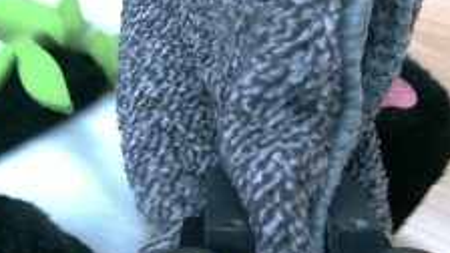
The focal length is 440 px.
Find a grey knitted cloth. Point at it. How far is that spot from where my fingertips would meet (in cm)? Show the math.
Where the fingertips would meet: at (272, 193), depth ≈ 11.2 cm
Grey knitted cloth: at (270, 11), depth ≈ 8.1 cm
Ahead = object depth − fingertip depth = 8.1 − 11.2 = -3.1 cm
Right of the fingertips ≈ -0.3 cm
Down from the fingertips ≈ -3.6 cm
Distance = √(ahead² + right² + down²) = √((-3.1)² + (-0.3)² + (-3.6)²) = 4.8 cm
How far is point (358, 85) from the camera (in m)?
0.082
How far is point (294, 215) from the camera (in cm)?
7.5
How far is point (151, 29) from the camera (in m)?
0.115
